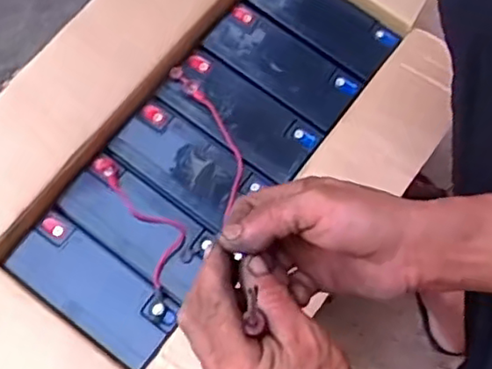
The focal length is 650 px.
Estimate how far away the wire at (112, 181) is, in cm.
64.5
